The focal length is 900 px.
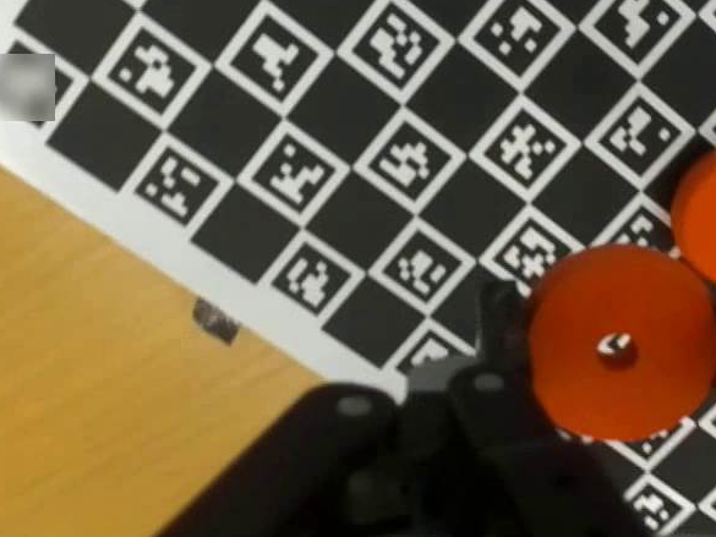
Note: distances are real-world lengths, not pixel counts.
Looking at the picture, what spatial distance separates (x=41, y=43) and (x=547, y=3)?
0.115 m

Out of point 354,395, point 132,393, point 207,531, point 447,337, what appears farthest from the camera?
point 132,393

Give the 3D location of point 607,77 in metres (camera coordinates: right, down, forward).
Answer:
(0.059, -0.045, 0.206)

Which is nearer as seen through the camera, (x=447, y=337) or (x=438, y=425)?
(x=438, y=425)

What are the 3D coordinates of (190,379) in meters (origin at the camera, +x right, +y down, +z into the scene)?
(-0.048, 0.032, 0.270)

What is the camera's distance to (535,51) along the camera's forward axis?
0.670ft

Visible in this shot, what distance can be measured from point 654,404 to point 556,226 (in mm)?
70

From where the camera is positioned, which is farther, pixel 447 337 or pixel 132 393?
pixel 132 393

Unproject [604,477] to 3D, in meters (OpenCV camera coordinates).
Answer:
(0.027, 0.023, 0.097)

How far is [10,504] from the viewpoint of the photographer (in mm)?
297

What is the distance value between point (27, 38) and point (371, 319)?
0.104m

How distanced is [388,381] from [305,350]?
0.077ft

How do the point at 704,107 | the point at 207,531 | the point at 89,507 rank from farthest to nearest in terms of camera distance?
the point at 89,507 → the point at 704,107 → the point at 207,531

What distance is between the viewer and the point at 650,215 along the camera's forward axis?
0.219 meters

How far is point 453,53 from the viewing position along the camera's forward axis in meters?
0.205

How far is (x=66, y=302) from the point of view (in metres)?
0.262

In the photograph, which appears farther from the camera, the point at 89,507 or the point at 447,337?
the point at 89,507

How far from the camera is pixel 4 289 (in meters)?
0.262

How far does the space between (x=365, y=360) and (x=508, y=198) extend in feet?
0.190

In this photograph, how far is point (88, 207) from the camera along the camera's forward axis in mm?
225

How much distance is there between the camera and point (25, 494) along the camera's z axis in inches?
11.60

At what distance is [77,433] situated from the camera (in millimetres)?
283
